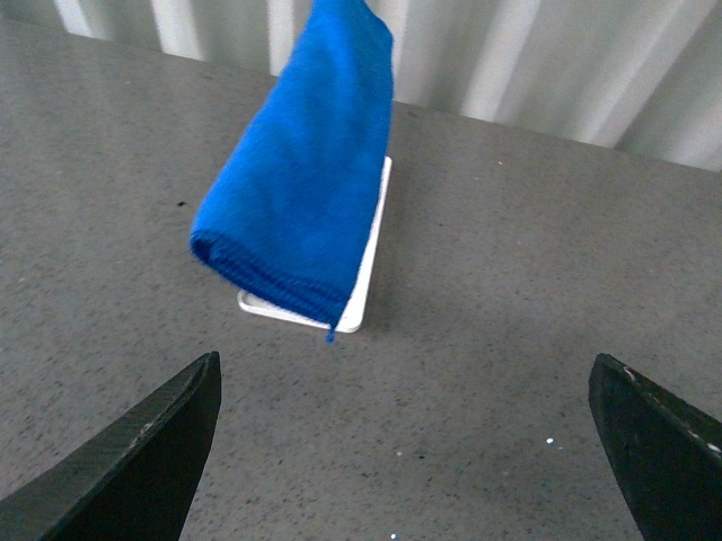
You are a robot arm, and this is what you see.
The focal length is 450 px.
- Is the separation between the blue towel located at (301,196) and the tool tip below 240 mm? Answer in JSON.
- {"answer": true}
